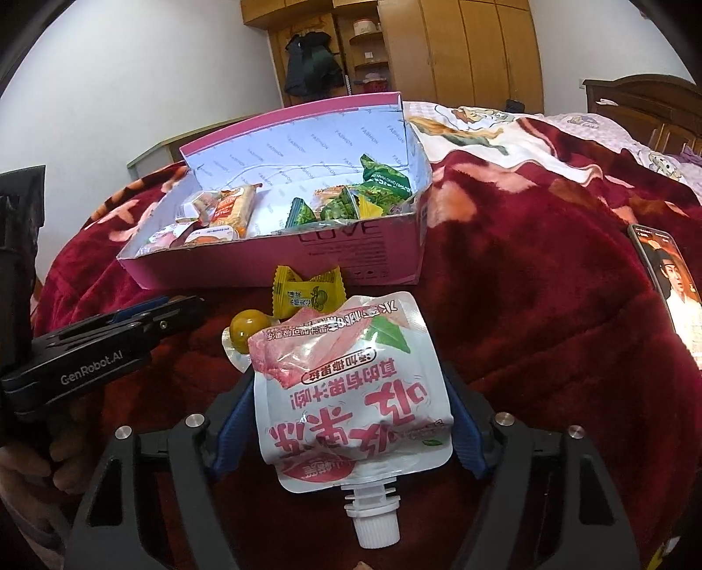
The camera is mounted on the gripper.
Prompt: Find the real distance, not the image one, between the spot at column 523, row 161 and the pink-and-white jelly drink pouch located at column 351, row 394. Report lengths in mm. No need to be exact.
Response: distance from the spot at column 523, row 161 to the pink-and-white jelly drink pouch located at column 351, row 394 is roughly 423 mm

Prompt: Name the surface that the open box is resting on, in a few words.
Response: A dark red plush blanket

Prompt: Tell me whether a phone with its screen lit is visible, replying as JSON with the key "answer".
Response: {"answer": "yes"}

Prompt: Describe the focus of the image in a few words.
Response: Mostly sharp, slight blur in places

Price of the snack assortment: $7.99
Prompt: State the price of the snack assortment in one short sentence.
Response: The snack assortment costs $7.99.

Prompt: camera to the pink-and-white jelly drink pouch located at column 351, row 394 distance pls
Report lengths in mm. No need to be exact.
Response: The pink-and-white jelly drink pouch located at column 351, row 394 is at a depth of 83 mm.

